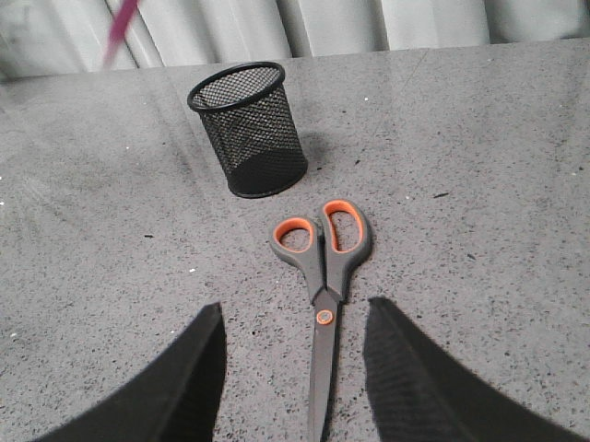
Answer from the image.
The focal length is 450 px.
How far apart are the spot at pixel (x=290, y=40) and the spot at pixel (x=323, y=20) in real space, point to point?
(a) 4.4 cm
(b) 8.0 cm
b
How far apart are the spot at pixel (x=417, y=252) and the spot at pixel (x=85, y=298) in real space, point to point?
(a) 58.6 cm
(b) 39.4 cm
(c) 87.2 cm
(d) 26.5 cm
d
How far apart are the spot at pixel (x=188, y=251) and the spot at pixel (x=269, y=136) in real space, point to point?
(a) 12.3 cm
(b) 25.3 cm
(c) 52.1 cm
a
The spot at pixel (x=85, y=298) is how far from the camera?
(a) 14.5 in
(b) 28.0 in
a
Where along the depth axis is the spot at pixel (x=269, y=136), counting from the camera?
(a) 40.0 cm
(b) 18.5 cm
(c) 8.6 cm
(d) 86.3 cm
a
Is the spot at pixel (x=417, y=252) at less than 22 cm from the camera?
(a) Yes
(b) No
b
